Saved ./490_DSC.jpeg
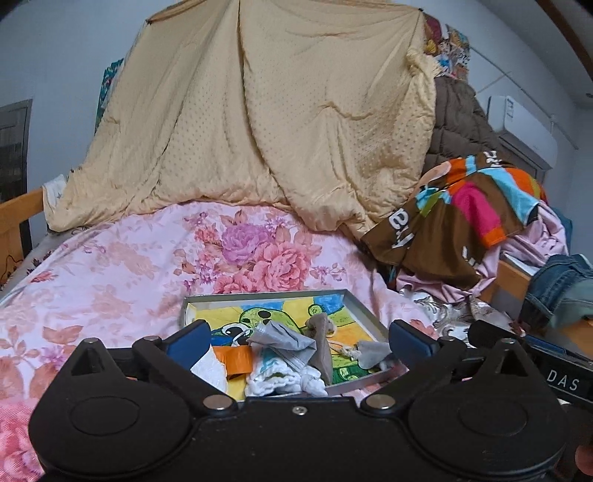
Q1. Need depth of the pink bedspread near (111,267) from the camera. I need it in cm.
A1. 42.9 cm or so.

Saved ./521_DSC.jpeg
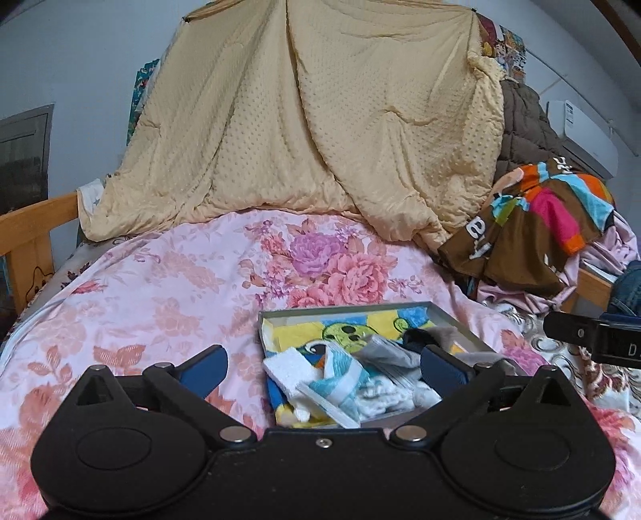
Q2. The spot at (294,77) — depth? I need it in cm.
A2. Roughly 82.2 cm from the viewpoint.

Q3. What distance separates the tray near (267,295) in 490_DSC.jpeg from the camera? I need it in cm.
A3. It's roughly 54.9 cm from the lens.

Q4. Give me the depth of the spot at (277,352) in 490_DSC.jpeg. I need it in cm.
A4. 36.3 cm, roughly.

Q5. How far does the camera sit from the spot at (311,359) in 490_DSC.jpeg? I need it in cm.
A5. It's roughly 36.1 cm from the lens.

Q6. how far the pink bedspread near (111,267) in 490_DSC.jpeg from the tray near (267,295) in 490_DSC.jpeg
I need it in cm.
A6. Best guess: 31.3 cm.

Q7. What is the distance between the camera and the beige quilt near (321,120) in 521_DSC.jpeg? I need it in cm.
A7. The depth is 81.5 cm.

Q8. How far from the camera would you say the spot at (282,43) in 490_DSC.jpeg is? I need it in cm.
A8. Roughly 84.6 cm.

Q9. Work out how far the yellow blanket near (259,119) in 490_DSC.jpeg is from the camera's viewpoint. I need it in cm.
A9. Roughly 81.5 cm.

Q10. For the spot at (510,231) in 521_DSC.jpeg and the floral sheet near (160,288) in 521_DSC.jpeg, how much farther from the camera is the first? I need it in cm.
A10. About 19.9 cm.

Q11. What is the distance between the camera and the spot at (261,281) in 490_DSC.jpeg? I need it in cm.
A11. That's 61.4 cm.

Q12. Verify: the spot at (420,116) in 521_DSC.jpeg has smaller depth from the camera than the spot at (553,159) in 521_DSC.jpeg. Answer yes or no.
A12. No

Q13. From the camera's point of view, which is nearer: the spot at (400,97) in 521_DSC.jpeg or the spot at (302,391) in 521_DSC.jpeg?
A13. The spot at (302,391) in 521_DSC.jpeg.

